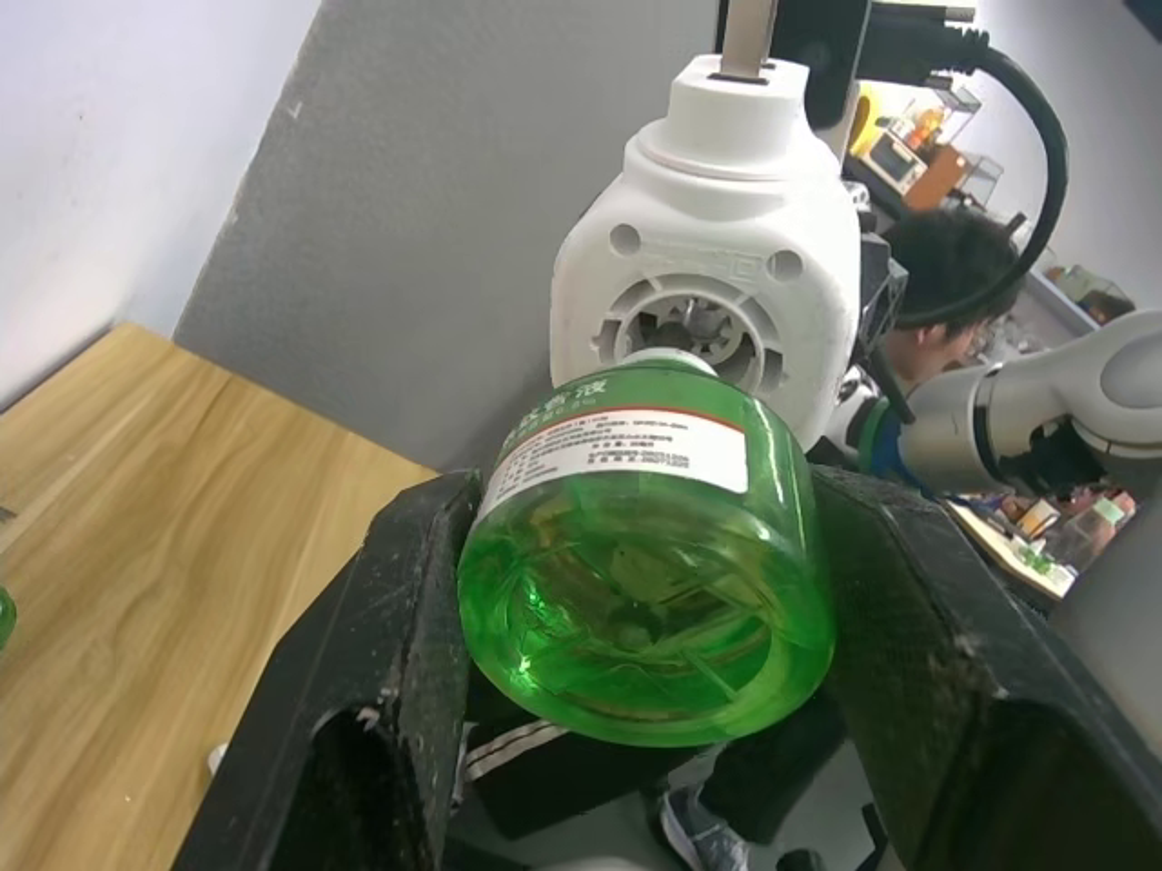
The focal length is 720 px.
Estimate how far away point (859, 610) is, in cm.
7.5
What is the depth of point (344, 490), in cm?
53.7
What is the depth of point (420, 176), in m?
0.701
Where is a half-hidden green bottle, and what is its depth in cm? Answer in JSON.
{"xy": [643, 597], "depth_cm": 8.3}
